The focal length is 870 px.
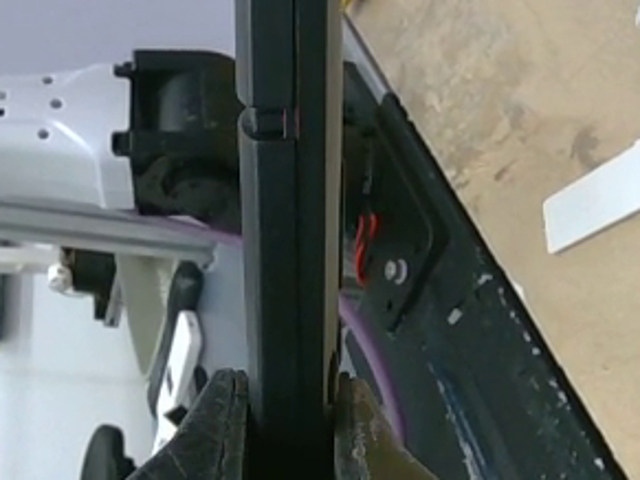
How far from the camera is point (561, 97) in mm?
367

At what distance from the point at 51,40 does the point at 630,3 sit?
0.528m

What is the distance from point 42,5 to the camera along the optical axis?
70.5cm

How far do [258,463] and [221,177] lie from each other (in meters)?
0.338

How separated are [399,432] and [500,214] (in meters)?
0.126

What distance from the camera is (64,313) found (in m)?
2.913

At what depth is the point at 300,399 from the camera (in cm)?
11.2

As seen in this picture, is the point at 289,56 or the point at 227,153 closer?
the point at 289,56

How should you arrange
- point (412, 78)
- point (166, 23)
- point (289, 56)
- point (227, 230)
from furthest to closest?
point (166, 23) > point (412, 78) > point (227, 230) > point (289, 56)

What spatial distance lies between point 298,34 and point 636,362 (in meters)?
0.246

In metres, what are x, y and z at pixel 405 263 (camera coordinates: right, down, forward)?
(0.045, 0.012, 0.456)

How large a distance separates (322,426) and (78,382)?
2796 millimetres

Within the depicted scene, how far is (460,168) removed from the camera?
438 mm

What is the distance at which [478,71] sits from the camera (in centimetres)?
43.3

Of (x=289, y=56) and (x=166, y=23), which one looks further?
(x=166, y=23)

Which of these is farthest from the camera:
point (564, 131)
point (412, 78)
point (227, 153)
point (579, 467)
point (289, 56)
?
point (412, 78)

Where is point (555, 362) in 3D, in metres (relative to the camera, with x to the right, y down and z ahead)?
(0.095, 0.049, 0.349)

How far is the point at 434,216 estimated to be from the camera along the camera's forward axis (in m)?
0.443

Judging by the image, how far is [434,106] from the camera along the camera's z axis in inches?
18.58

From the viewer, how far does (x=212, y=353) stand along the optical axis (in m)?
0.801

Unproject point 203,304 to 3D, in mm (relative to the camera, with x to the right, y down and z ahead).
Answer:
(-115, 65, 854)

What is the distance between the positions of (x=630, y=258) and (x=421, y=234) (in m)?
0.141

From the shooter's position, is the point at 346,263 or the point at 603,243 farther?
the point at 346,263
